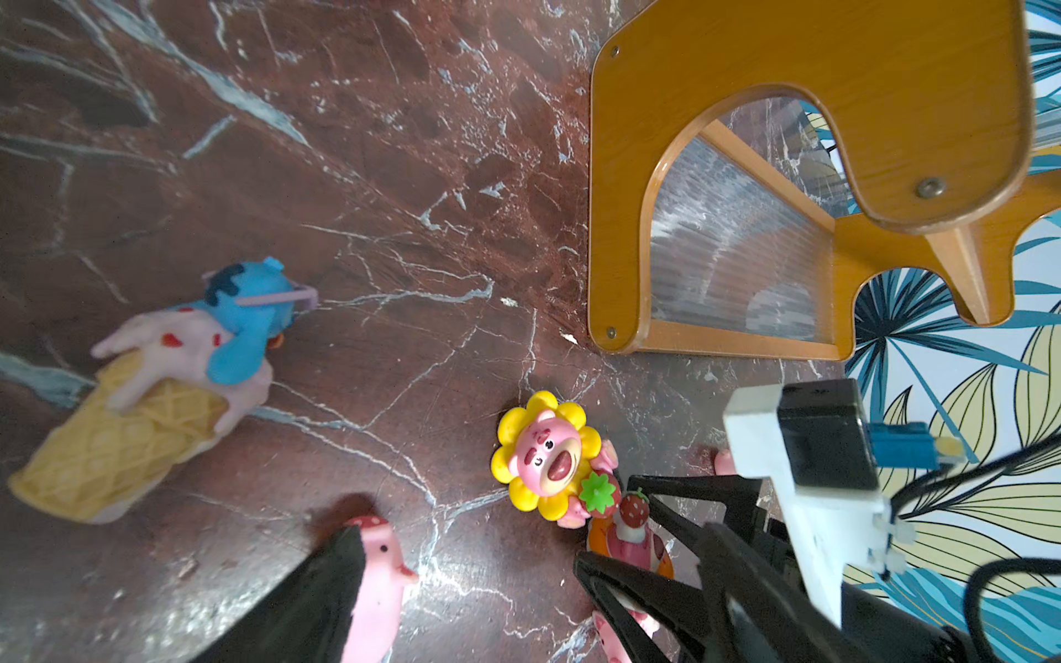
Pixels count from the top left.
Q: Not the length, the width: how wide is the sunflower bear? No need to be exact. Use a full sentence.
A: Measured across, the sunflower bear comes to 2 in.
Q: Which is the more faraway one, the sunflower bear or the pink toy at (388, 576)? Use a full sentence.
A: In terms of distance to the camera, between the sunflower bear and the pink toy at (388, 576) the larger belongs to the sunflower bear.
